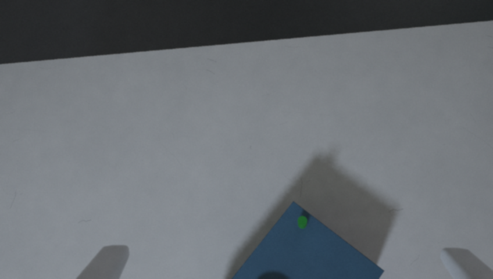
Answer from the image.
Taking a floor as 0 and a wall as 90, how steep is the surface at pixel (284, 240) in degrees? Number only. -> 0
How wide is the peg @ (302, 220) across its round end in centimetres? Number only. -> 0.6
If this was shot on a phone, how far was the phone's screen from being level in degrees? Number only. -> 24
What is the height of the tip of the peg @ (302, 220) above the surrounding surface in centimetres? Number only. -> 1.2
